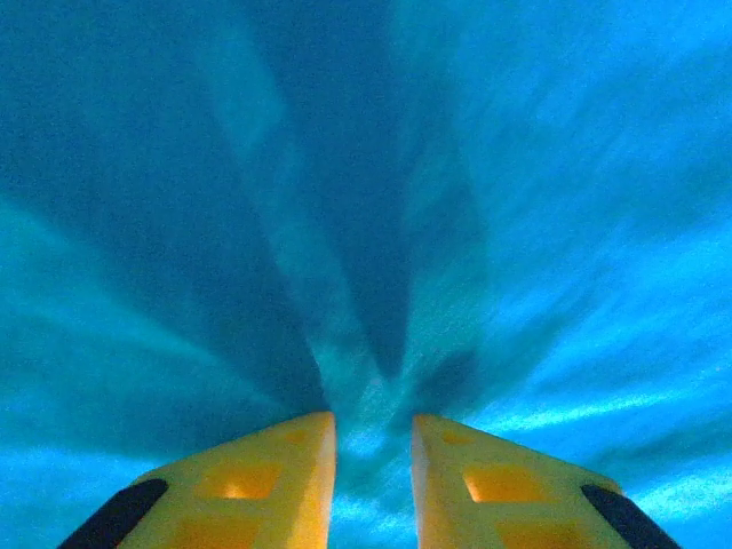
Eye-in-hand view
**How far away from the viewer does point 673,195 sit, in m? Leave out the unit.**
0.079

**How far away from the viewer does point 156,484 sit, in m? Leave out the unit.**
0.063

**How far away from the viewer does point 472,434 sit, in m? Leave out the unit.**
0.079

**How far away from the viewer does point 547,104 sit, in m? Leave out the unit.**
0.071

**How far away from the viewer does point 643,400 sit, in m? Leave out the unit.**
0.096

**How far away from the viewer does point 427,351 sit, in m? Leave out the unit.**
0.087

